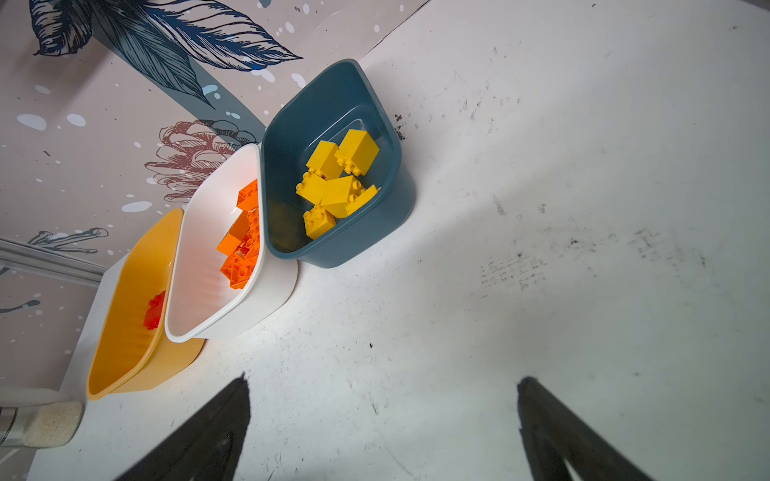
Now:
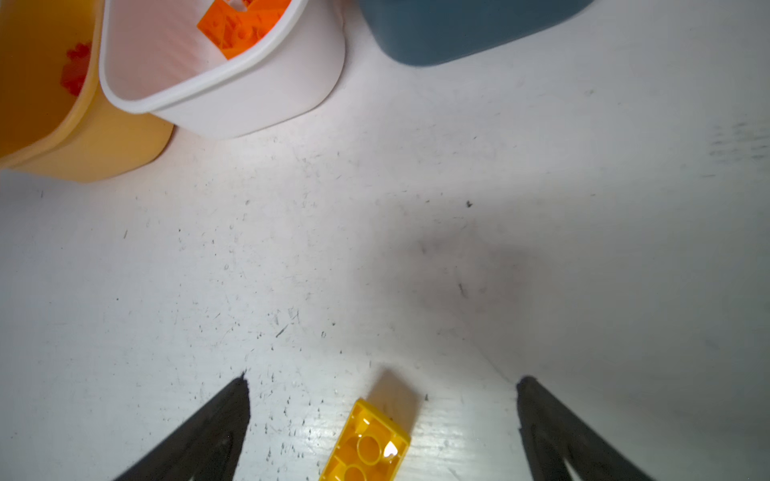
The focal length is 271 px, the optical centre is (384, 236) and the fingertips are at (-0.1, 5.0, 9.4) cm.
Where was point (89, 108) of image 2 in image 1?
[157, 344]
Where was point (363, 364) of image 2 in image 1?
out of view
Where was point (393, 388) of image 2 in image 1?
out of view
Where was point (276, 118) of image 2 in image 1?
[264, 315]
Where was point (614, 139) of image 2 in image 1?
[436, 285]
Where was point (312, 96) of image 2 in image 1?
[282, 296]
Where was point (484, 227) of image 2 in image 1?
[381, 359]
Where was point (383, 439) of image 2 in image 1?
out of view
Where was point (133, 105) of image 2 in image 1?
[183, 337]
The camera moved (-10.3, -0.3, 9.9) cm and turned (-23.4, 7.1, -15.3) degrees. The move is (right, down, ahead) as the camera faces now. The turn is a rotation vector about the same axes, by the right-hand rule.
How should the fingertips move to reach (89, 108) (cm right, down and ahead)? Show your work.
Match in image 1: (157, 344)
Lens distortion: small, but non-square pixels can throw off triangulation
Estimated depth ≈ 18.5 cm
Right of the camera ≈ -20.2 cm
Down from the camera ≈ -8.2 cm
Offset = (right, down, depth) − fingertips = (-20.2, -8.2, 18.5) − (-0.1, 5.0, 9.4) = (-20.1, -13.2, 9.1) cm
Between the fingers? no
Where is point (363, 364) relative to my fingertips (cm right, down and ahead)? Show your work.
Match in image 1: out of view, so can't triangulate
Estimated depth ≈ 16.2 cm
Right of the camera ≈ -1.2 cm
Down from the camera ≈ 7.2 cm
Offset = (right, down, depth) − fingertips = (-1.2, 7.2, 16.2) − (-0.1, 5.0, 9.4) = (-1.1, 2.2, 6.8) cm
Between the fingers? no
